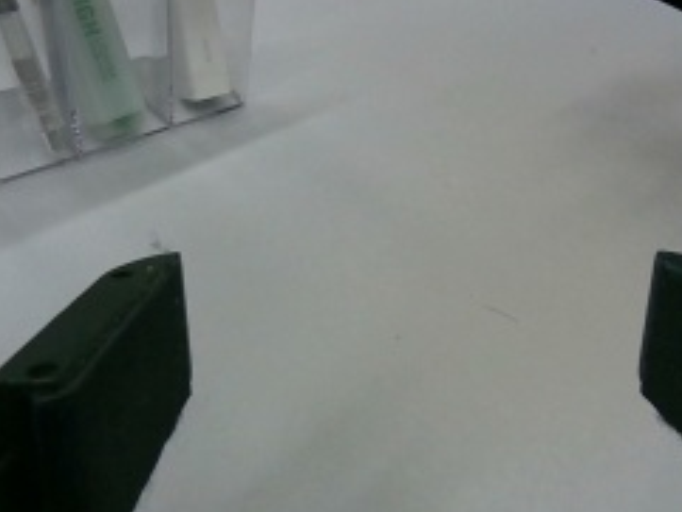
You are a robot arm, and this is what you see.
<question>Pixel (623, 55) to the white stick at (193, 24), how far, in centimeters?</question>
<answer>I'd say 32 centimeters.</answer>
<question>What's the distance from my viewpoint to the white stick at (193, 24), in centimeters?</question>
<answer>24 centimeters or so.</answer>
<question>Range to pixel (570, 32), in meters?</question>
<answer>It's 0.43 meters away.</answer>
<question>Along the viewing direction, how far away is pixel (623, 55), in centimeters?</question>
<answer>Looks like 42 centimeters.</answer>
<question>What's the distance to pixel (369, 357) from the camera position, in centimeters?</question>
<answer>I'd estimate 21 centimeters.</answer>
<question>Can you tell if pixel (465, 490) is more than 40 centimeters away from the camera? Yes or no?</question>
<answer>no</answer>
